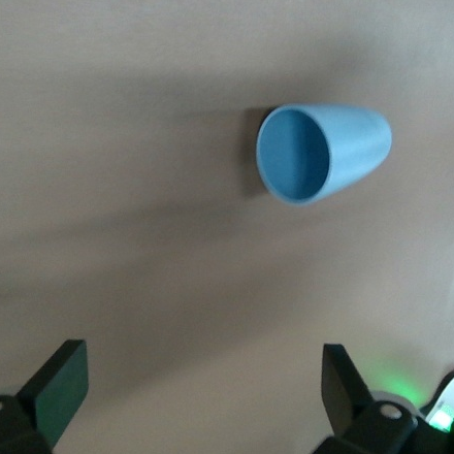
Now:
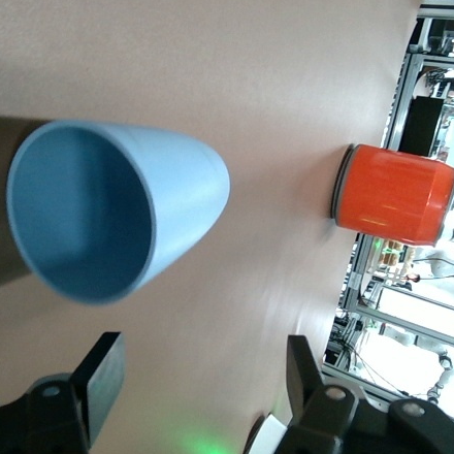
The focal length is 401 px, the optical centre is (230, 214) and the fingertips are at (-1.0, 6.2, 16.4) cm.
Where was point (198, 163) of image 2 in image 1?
[365, 124]
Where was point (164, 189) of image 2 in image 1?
[339, 141]
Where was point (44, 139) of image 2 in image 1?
[274, 118]
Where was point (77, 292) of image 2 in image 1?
[289, 195]
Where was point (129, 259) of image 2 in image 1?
[316, 180]
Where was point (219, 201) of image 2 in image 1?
[381, 149]
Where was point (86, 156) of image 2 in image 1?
[296, 125]
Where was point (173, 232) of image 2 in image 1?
[345, 167]
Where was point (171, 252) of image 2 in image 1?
[342, 178]
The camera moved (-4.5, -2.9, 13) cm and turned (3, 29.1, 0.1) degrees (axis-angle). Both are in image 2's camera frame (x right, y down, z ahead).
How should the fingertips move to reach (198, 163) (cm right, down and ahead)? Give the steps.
Same point in image 1: (365, 124)
Lens distortion: small
Corrected for the turn = (365, 124) rotated by (-3, -29.1, -0.1) degrees = (155, 149)
Shift in x = 155 - 198 = -43 px
Pixels from centre = 155 - 230 = -75 px
Depth = (focal length * move right - pixels from centre * move ahead) / shift = (401 * (-4.5) - (-75) * 13) / (-43) = (-1804.5 - (-975)) / (-43) = -829.5 / (-43) = 19.3 cm
Right of the camera = (x - centre x) * depth / focal length = (198 - 230) * 19.3 / 401 = -1.5 cm
Down from the camera = (y - centre y) * depth / focal length = (163 - 214) * 19.3 / 401 = -2.5 cm
From the fingertips = (right, down, depth) - fingertips = (-1.5, -2.5, 19.3) - (-1.0, 6.2, 16.4) = (-0.5, -8.7, 2.9) cm
Would the fingertips close on that exact spot? no
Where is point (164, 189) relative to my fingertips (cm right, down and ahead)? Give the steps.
Same point in image 1: (339, 141)
Lens distortion: small
Corrected for the turn = (339, 141) rotated by (-3, -29.1, -0.1) degrees = (131, 163)
Shift in x = 131 - 164 = -33 px
Pixels from centre = 131 - 230 = -99 px
Depth = (focal length * move right - pixels from centre * move ahead) / shift = (401 * (-4.5) - (-99) * 13) / (-33) = (-1804.5 - (-1287)) / (-33) = -517.5 / (-33) = 15.7 cm
Right of the camera = (x - centre x) * depth / focal length = (164 - 230) * 15.7 / 401 = -2.6 cm
Down from the camera = (y - centre y) * depth / focal length = (189 - 214) * 15.7 / 401 = -1.0 cm
From the fingertips = (right, down, depth) - fingertips = (-2.6, -1.0, 15.7) - (-1.0, 6.2, 16.4) = (-1.6, -7.2, -0.7) cm
Would the fingertips close on that exact spot? no
